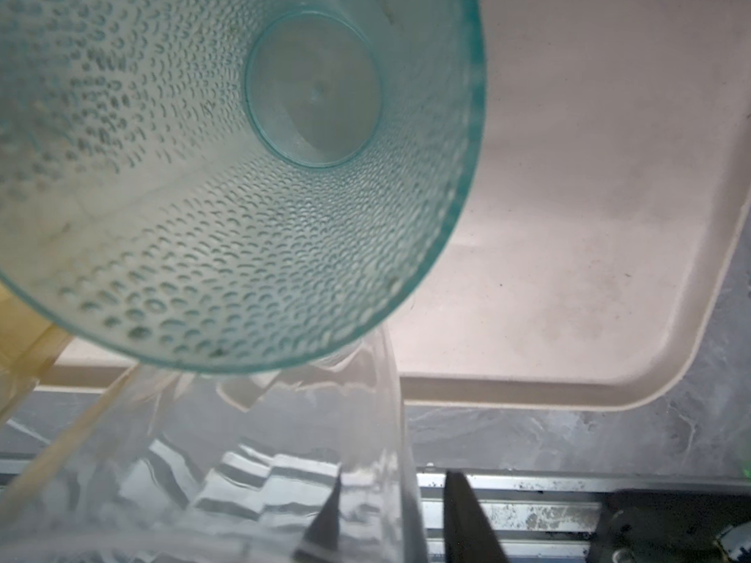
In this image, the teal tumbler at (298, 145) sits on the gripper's left.
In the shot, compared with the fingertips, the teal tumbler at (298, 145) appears higher.
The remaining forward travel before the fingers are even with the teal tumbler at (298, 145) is 107 millimetres.
